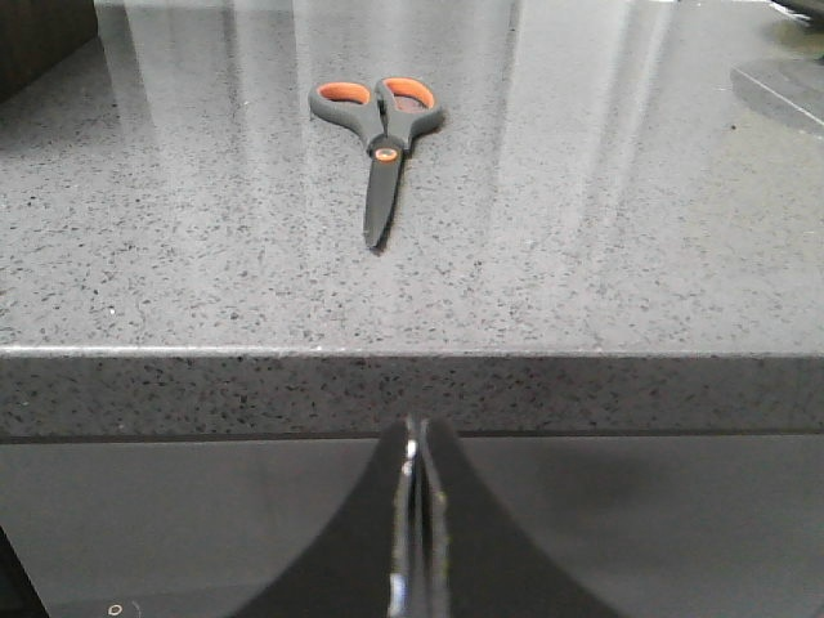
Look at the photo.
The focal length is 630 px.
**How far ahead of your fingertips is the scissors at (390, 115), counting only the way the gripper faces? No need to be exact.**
About 28 cm.

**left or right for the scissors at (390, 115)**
Left.

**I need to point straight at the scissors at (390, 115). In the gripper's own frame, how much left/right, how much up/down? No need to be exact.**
Left by 1 cm, up by 4 cm.

